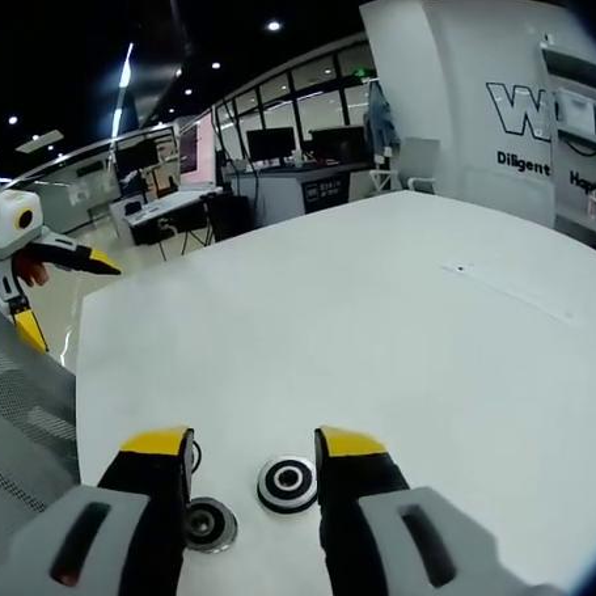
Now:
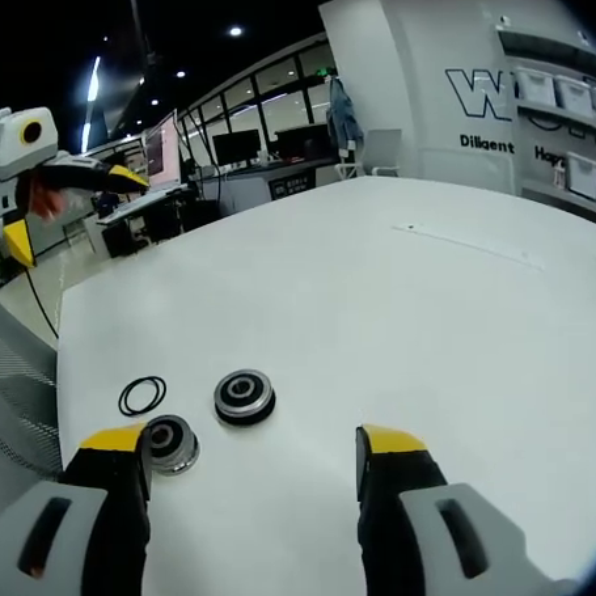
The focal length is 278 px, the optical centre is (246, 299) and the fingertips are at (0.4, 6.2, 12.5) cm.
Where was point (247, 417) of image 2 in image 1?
[291, 508]
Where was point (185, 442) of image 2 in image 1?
[226, 530]
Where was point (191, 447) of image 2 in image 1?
[232, 532]
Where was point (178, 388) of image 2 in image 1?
[215, 463]
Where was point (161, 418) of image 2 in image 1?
[201, 501]
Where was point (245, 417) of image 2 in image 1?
[289, 507]
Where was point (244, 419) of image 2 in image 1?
[287, 509]
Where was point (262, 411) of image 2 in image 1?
[306, 503]
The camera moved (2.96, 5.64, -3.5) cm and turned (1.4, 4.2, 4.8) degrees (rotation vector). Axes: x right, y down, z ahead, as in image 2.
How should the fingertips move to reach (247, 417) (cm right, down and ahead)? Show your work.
Match in image 1: (291, 508)
Lens distortion: too large to triangulate
Estimated depth ≈ 17.3 cm
Right of the camera ≈ 0.1 cm
Down from the camera ≈ 7.9 cm
Offset = (right, down, depth) - fingertips = (0.1, 7.9, 17.3) - (0.4, 6.2, 12.5) = (-0.3, 1.7, 4.8) cm
Between the fingers? no
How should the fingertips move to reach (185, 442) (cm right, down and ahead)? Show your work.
Match in image 1: (226, 530)
Lens distortion: too large to triangulate
Estimated depth ≈ 15.7 cm
Right of the camera ≈ -3.9 cm
Down from the camera ≈ 9.1 cm
Offset = (right, down, depth) - fingertips = (-3.9, 9.1, 15.7) - (0.4, 6.2, 12.5) = (-4.3, 2.9, 3.2) cm
Between the fingers? no
